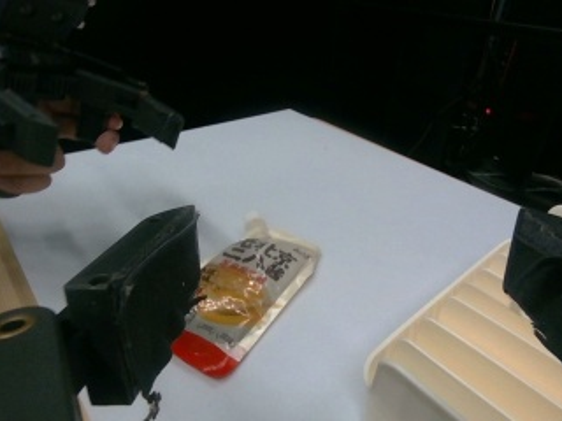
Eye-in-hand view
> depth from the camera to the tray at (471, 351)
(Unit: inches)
8.1
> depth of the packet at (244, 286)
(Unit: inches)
12.5
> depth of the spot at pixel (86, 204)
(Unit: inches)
17.7
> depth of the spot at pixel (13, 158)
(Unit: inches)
10.3
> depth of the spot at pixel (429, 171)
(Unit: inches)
22.0
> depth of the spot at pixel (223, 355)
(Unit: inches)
10.7
